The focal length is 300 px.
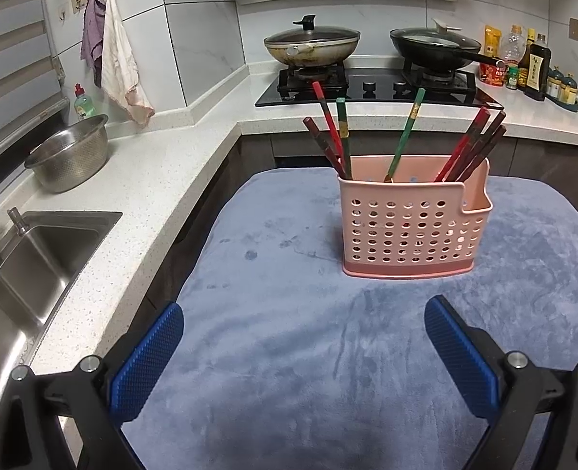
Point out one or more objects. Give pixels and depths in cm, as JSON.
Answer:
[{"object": "grey-blue cloth", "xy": [302, 357], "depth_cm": 30.8}, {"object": "metal colander bowl", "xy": [69, 153], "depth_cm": 53.3}, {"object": "pink perforated utensil basket", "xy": [415, 225], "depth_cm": 31.0}]

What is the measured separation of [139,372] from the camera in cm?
7.7

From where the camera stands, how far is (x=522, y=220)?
1.281 ft

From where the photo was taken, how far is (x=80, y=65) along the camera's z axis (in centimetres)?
63.4

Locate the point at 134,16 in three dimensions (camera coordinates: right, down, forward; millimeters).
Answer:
(-419, -562, 539)

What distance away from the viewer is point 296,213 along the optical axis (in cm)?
50.0

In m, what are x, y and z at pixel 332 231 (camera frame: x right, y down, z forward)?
(0.067, -0.005, 0.453)

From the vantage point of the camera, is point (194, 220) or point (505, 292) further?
point (194, 220)

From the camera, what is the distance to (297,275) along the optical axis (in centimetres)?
39.7

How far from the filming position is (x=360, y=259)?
36.6 cm

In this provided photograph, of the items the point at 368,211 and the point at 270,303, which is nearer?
the point at 368,211

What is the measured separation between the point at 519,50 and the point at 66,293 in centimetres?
159.5

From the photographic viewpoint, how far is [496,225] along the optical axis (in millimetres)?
394

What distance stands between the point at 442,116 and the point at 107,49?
2.987 ft

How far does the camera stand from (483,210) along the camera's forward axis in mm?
286

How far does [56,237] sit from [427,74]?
117.1cm

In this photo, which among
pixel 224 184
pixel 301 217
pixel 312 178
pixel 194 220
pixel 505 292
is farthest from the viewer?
pixel 224 184

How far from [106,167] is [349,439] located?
2.512ft
